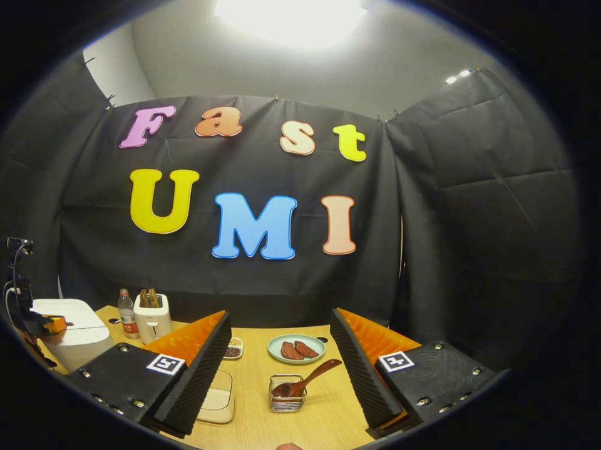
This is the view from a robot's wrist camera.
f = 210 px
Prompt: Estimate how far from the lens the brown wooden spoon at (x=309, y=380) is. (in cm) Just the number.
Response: 28.1

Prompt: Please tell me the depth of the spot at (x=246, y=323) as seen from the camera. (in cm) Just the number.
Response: 73.2

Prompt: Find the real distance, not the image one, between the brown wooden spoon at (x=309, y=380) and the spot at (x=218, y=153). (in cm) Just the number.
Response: 96.9

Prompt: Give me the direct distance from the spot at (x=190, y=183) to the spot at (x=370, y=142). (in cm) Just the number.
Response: 103.5

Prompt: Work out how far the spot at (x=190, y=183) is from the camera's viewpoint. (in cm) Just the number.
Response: 74.8

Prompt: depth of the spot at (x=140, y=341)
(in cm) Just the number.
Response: 40.6

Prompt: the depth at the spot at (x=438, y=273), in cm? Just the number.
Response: 70.2

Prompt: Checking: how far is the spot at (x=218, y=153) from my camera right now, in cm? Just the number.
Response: 80.5

